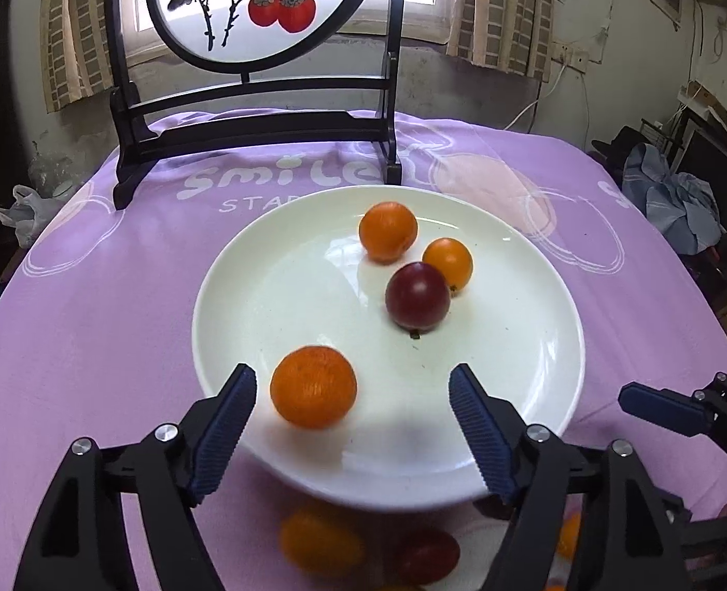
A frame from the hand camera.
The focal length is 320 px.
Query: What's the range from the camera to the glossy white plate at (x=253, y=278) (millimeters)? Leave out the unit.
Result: 221
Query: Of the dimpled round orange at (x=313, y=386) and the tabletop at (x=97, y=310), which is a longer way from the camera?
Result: tabletop
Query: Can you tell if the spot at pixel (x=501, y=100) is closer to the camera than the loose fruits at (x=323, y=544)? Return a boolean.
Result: false
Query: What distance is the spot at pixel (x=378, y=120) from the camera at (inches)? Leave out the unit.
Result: 13.6
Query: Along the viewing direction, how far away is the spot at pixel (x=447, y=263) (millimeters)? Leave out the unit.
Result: 209
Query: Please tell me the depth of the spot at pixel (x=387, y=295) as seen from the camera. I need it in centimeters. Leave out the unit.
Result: 19.6
